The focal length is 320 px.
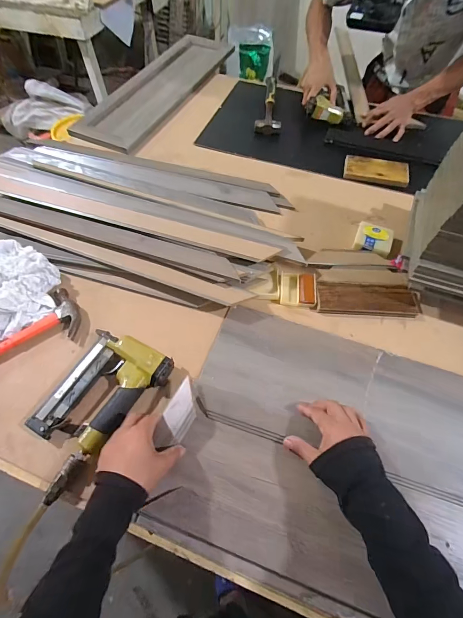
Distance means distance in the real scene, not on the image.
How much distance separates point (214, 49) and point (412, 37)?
0.641m

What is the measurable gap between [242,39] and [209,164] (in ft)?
5.173

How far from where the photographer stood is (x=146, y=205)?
67.8cm

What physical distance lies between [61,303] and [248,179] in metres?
0.507

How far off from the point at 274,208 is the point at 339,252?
176 millimetres

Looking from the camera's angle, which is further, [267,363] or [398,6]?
[398,6]

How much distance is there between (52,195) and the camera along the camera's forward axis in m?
0.666

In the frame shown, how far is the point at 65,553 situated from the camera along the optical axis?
1.057 ft

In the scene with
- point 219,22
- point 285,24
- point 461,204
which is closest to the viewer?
point 461,204

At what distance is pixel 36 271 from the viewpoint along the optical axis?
57.0cm

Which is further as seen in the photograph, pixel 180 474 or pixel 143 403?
pixel 143 403

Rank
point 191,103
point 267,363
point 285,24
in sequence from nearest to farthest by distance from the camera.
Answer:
point 267,363 < point 191,103 < point 285,24

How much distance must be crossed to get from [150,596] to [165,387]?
3.019ft

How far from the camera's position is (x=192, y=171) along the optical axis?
2.618 feet

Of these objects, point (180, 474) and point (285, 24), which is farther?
point (285, 24)

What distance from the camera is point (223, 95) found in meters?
0.971

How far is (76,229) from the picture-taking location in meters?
0.630

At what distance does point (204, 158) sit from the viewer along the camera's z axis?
82.4 centimetres

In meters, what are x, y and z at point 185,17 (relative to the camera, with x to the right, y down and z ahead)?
(-0.302, -1.906, 2.071)

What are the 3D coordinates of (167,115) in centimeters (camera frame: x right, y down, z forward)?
(-18.2, -55.3, 90.5)

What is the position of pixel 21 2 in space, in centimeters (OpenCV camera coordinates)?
(-98.6, -143.7, 148.6)

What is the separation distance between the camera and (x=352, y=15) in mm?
656

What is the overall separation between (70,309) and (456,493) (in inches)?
26.30
